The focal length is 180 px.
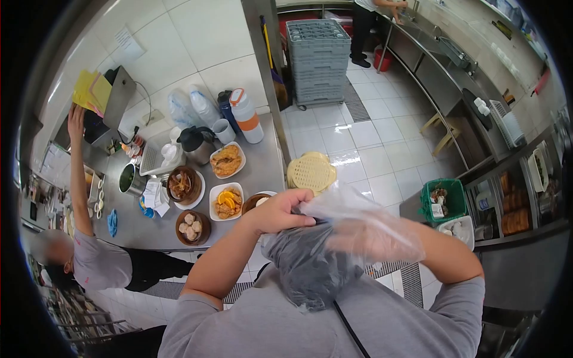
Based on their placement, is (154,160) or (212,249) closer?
(212,249)

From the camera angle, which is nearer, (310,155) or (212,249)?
(212,249)

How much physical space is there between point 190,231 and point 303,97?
156.1cm

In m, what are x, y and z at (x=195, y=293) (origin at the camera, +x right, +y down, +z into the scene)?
(-0.219, 0.255, 0.298)

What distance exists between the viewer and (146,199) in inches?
26.42

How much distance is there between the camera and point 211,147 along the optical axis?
2.534ft

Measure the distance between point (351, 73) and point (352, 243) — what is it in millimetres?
2462

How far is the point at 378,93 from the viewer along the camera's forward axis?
76.54 inches

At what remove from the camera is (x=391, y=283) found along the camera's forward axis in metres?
1.27

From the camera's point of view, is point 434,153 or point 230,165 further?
point 434,153

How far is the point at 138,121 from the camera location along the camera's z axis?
65.4 cm

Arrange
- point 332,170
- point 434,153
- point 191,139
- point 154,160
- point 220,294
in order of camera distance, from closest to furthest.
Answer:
point 220,294
point 191,139
point 154,160
point 332,170
point 434,153

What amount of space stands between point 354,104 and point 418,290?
6.883 ft

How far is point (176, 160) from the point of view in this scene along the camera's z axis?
2.316 feet

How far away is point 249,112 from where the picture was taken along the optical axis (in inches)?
25.52

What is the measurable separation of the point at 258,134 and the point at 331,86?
49.68 inches

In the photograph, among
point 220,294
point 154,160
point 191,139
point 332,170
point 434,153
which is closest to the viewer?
point 220,294

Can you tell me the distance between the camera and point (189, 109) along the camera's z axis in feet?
2.12

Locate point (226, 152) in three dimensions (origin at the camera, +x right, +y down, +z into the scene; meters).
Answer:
(-0.282, -0.100, 0.705)

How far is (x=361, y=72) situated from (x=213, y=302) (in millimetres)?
2729

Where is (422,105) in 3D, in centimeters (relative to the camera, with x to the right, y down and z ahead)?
(149.3, -84.5, 166.8)

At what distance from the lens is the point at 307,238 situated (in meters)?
0.29

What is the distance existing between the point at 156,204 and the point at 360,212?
857 mm
